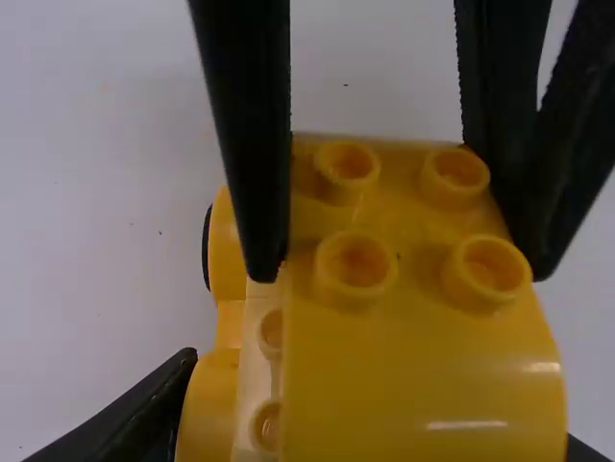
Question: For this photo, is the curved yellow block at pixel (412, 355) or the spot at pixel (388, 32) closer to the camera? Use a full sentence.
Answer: The nearer to the camera, of the curved yellow block at pixel (412, 355) and the spot at pixel (388, 32), is the curved yellow block at pixel (412, 355).

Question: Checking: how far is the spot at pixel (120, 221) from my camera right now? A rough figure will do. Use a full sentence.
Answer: Measured from the camera, the spot at pixel (120, 221) is 13 centimetres away.

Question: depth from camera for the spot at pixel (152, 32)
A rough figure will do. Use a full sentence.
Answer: Measured from the camera, the spot at pixel (152, 32) is 19 centimetres away.

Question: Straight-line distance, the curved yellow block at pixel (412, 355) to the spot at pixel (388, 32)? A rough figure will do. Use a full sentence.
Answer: A string stretched from the curved yellow block at pixel (412, 355) to the spot at pixel (388, 32) would measure 19 centimetres.

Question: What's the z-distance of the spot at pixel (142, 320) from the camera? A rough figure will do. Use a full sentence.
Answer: Relative to the camera, the spot at pixel (142, 320) sits at a depth of 11 centimetres.

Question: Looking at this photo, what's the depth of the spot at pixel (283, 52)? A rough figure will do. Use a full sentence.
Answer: The spot at pixel (283, 52) sits 4 centimetres from the camera.

